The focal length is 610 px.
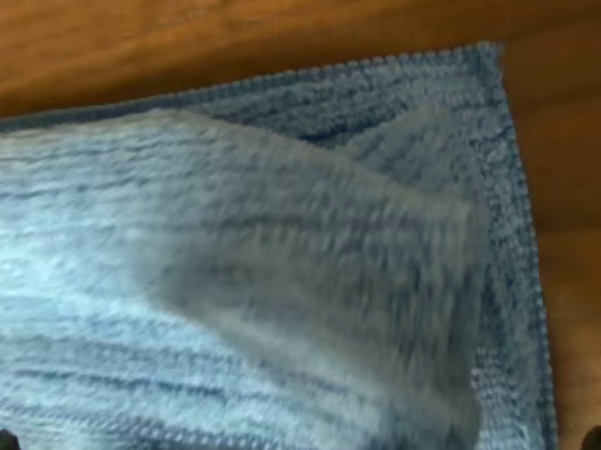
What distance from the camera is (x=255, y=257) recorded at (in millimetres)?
127

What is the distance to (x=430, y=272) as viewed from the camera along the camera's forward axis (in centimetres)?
12.0

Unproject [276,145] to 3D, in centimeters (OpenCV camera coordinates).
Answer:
(-0.5, -1.7, 13.0)

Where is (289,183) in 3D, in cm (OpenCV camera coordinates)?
(-0.2, -0.8, 12.7)

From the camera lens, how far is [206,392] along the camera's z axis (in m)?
0.143

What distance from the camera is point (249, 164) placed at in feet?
0.425

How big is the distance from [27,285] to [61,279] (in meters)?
0.013

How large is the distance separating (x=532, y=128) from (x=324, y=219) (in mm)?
51

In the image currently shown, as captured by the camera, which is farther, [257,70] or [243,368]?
[257,70]

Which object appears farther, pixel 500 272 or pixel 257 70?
pixel 257 70

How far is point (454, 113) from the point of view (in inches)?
5.47

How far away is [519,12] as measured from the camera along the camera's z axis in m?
0.137

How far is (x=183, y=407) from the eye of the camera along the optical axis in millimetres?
146

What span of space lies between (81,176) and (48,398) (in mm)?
63

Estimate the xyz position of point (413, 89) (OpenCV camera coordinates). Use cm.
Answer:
(2.6, -3.1, 14.3)

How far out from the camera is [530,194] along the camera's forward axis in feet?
0.445

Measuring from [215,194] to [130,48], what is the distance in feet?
0.213

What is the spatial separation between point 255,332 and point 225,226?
2.3 centimetres

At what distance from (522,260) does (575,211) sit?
0.050ft

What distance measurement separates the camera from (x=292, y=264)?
12.5cm
